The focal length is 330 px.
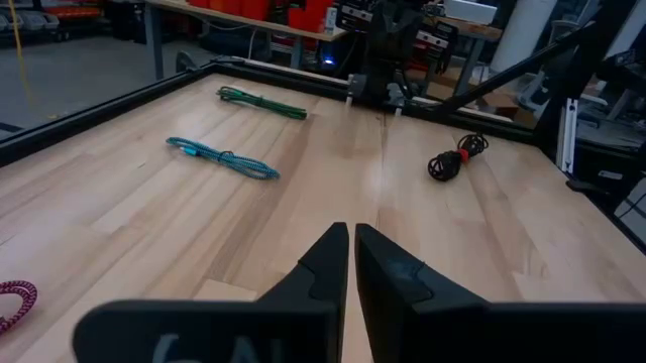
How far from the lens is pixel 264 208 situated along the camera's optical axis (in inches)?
13.72

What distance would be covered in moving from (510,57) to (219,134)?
207.83 inches

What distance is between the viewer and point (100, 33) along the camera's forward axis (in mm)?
3878

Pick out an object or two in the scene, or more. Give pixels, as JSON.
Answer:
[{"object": "maroon cable", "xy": [15, 300]}]

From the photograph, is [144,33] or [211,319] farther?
[144,33]

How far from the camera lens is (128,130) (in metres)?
0.436

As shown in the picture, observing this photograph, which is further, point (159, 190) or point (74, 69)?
point (74, 69)

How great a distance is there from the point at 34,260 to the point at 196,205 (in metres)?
0.130

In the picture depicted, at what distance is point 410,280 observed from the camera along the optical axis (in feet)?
0.221

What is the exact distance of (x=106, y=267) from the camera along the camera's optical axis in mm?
249

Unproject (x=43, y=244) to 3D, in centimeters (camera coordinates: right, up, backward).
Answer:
(-22.2, -4.8, -25.5)

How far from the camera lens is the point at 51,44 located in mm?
3297

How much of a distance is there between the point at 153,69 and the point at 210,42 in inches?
21.12

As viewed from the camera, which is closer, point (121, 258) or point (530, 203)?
point (121, 258)

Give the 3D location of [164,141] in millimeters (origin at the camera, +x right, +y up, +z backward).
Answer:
(-212, 56, -427)

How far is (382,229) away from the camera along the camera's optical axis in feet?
1.170

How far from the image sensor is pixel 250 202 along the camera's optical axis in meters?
0.352

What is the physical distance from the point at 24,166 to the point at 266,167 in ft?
0.811
